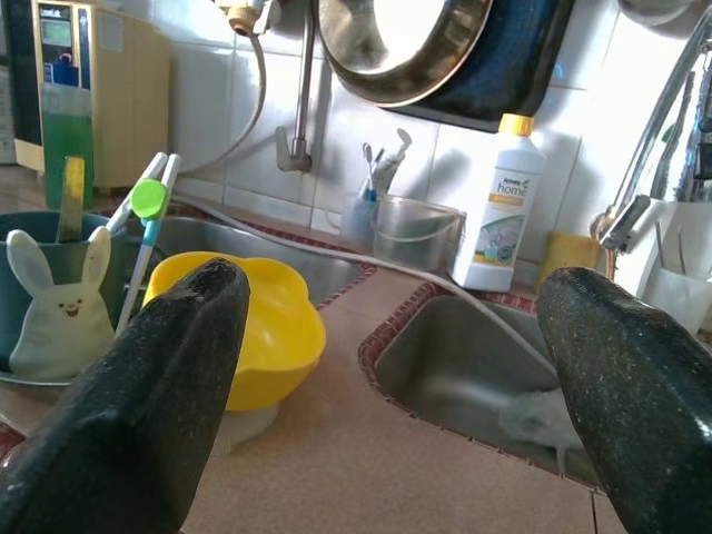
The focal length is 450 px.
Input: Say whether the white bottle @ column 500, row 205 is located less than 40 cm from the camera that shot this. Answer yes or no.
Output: no
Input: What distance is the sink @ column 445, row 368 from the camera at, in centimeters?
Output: 61.4 cm
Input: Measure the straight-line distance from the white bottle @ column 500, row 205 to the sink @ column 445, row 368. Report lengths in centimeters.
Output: 23.3 cm
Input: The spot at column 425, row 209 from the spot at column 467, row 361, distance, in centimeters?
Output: 21.5 cm
